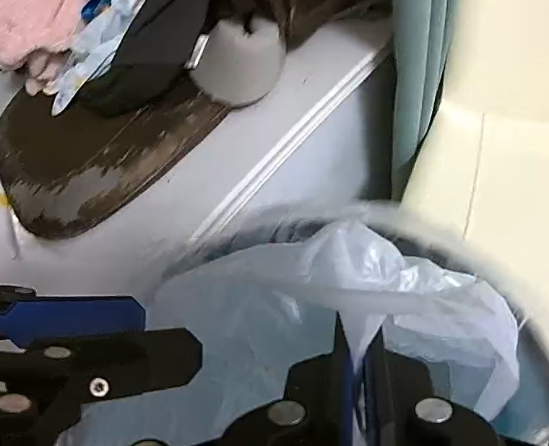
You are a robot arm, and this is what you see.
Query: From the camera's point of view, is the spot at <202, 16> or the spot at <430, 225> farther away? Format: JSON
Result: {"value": "spot at <202, 16>"}
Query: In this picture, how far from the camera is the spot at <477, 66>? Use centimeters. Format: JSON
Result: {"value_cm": 51.2}
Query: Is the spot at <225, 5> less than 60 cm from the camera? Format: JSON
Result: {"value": true}
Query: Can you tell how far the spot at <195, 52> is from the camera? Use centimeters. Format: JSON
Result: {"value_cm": 41.9}
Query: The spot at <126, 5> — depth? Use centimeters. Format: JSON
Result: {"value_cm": 43.0}
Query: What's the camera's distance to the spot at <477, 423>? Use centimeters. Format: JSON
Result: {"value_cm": 6.8}
